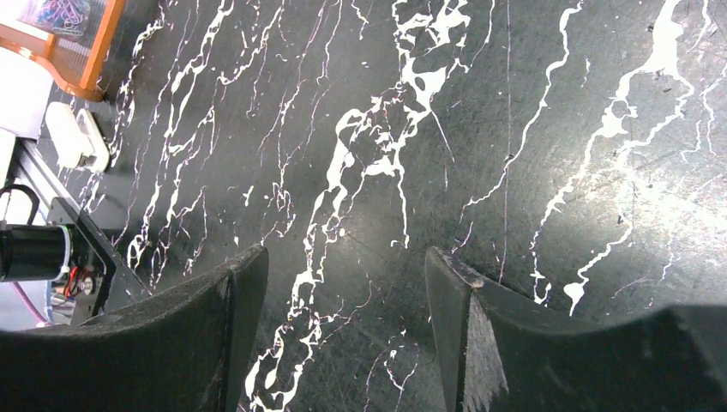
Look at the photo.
Let me know the depth of the point at (488,81). Measure in cm.
=> I'd estimate 18.1 cm.
The point at (168,123) — depth in cm?
=> Close to 35.0 cm.
Which is nearest the camera out of the point at (283,288) and the point at (650,294)?
=> It's the point at (650,294).
Distance, the point at (442,262) to the point at (283,288) in cm?
=> Looks like 15.0 cm.
From where this photo was taken, how far away is the point at (147,383) in cm?
=> 6.5 cm.
